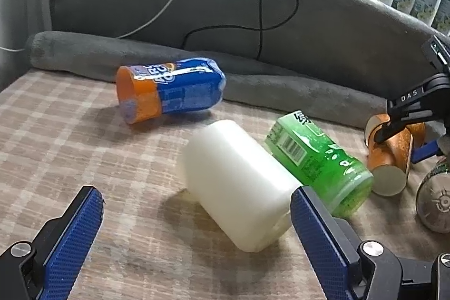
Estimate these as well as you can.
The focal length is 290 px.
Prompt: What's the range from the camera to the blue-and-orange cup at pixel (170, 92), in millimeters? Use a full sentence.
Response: The camera sees the blue-and-orange cup at pixel (170, 92) at a depth of 326 mm.

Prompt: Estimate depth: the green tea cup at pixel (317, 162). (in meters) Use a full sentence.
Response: The green tea cup at pixel (317, 162) has a depth from the camera of 0.263 m.

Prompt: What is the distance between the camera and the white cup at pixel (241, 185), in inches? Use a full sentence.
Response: Measured from the camera, the white cup at pixel (241, 185) is 8.2 in away.

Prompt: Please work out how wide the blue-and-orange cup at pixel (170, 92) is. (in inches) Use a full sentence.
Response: The physical width of the blue-and-orange cup at pixel (170, 92) comes out to 2.4 in.

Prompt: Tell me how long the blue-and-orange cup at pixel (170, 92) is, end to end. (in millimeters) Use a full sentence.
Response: The maximum extent of the blue-and-orange cup at pixel (170, 92) is roughly 132 mm.

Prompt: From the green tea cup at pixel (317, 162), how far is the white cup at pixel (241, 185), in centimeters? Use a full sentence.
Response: Taking depth into account, the green tea cup at pixel (317, 162) and the white cup at pixel (241, 185) are 10.0 cm apart.

